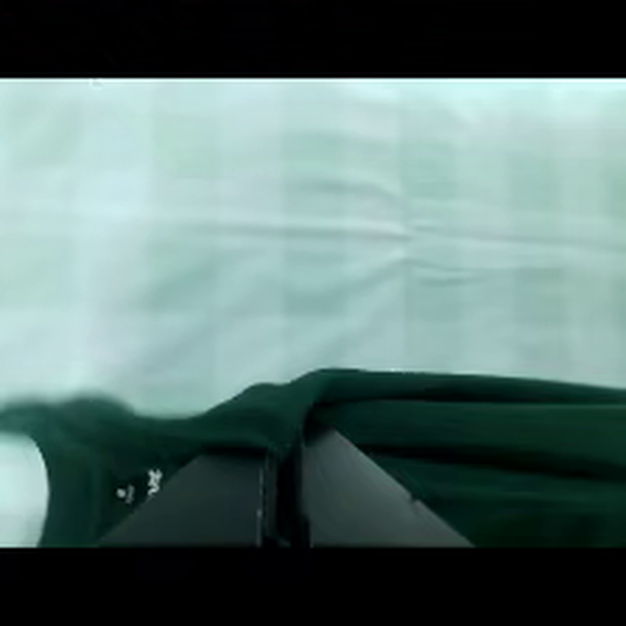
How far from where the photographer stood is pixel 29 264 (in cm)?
34.4

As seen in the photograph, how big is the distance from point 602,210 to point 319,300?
206mm

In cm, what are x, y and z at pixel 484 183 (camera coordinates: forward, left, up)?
(42.2, -12.1, 8.9)

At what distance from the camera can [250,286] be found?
0.374 m

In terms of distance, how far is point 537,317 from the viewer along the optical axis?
0.415 metres

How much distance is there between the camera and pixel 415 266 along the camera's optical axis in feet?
1.315

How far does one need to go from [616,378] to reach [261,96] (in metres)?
0.279

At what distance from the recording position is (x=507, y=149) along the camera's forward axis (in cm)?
43.0

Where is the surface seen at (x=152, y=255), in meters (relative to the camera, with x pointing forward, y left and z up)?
(0.363, 0.075, 0.037)

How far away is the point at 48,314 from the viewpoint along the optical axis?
344 millimetres

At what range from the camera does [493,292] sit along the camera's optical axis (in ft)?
1.348

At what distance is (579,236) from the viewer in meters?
0.434

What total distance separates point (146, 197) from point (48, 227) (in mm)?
54

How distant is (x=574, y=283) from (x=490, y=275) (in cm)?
5.9

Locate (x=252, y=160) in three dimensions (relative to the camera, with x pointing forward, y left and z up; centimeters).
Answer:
(38.6, 2.2, 9.4)

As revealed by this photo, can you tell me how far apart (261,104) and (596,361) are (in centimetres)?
25.9

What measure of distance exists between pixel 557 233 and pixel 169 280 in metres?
0.248

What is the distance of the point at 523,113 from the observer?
43.7cm
